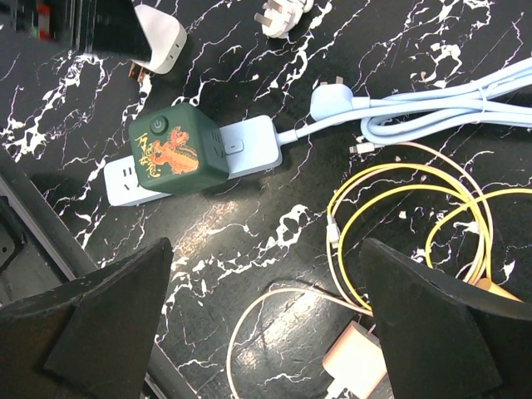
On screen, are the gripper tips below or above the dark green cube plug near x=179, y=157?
The gripper tips appear below the dark green cube plug near x=179, y=157 in the 2D image.
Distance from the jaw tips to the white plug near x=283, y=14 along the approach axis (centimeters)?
Something like 23.2 centimeters.
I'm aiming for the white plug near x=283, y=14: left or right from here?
It's right for the white plug near x=283, y=14.
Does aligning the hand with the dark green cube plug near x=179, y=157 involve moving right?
Nope.
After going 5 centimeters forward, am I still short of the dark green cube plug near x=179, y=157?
Yep.
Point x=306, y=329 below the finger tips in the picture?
Yep.
